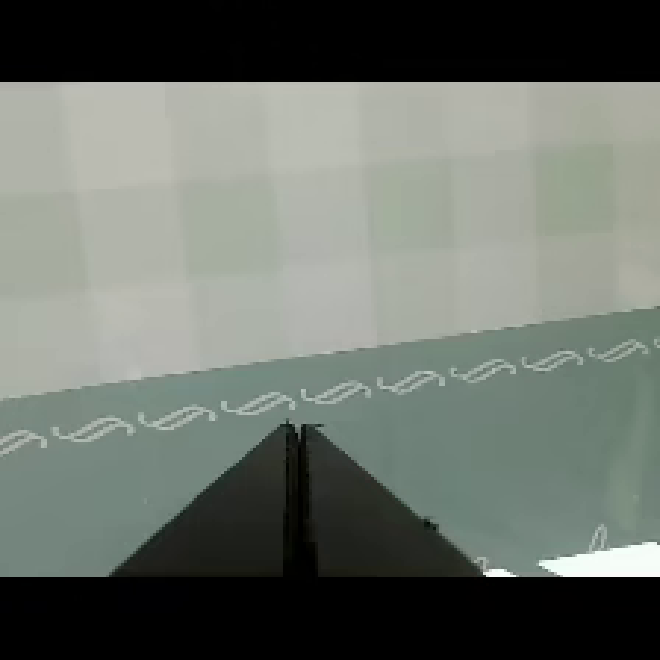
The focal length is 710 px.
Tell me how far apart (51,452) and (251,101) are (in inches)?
6.50

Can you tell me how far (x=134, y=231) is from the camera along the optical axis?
0.282 m

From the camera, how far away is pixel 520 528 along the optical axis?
0.346 meters

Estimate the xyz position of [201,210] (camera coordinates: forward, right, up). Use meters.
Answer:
(0.287, -0.043, 0.053)

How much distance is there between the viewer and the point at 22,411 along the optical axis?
287 mm

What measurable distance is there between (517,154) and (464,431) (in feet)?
0.418

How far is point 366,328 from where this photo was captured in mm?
312

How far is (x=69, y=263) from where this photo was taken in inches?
11.02

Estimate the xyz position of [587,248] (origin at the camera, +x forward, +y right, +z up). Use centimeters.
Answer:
(32.7, 12.9, 4.3)

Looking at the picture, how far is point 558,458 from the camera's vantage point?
0.345 m

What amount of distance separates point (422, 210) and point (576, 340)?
0.329 feet

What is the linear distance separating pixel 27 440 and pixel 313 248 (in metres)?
0.142

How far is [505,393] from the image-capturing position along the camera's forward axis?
1.092 ft

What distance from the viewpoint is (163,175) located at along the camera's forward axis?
28.1cm

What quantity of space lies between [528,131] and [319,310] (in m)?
0.120

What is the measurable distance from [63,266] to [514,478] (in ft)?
0.744

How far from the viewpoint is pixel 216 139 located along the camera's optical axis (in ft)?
0.929

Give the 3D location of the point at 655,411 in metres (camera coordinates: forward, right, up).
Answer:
(0.352, 0.173, -0.035)
